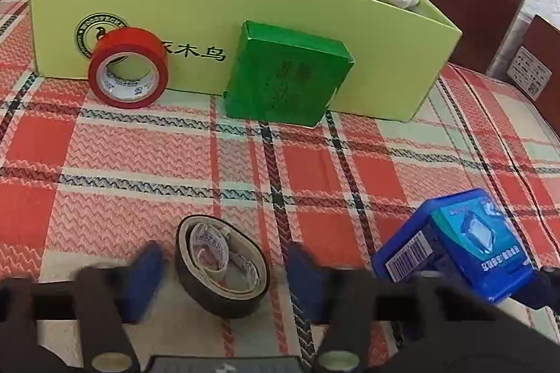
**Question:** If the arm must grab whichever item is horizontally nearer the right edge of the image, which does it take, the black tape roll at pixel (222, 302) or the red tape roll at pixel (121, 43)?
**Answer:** the black tape roll

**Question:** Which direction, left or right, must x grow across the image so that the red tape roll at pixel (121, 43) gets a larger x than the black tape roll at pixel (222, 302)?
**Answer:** left

